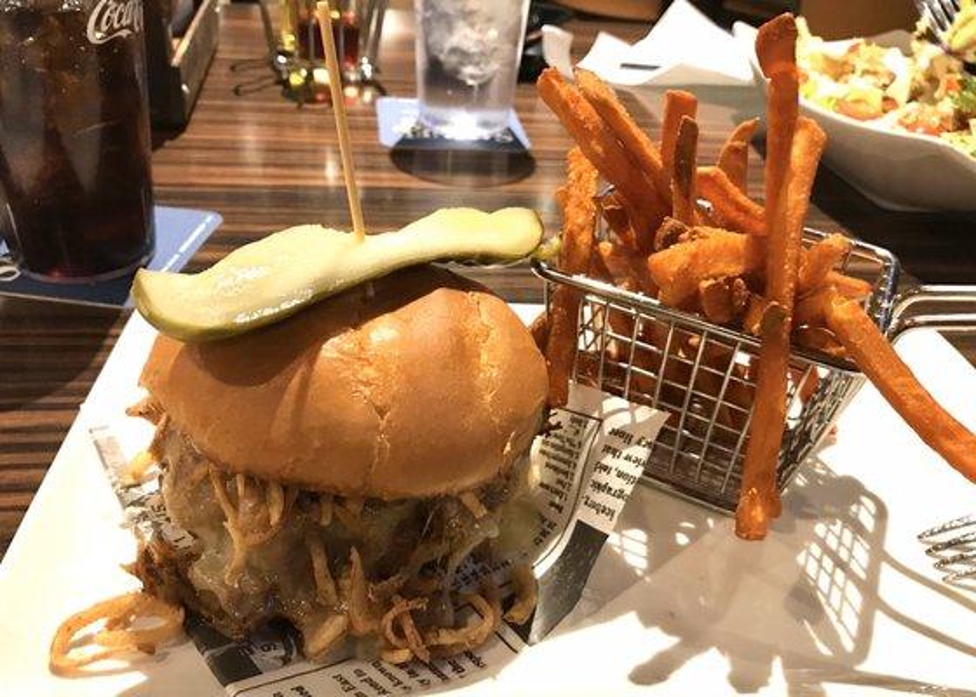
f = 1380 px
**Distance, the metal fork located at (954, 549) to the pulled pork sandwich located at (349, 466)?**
204 millimetres

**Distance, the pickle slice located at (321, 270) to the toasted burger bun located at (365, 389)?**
35 millimetres

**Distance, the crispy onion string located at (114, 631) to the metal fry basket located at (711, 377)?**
202 millimetres

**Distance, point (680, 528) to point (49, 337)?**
236 millimetres

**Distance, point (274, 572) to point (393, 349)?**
70 millimetres

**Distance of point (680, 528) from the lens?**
446 millimetres

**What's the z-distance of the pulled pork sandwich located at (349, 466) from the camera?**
367 millimetres

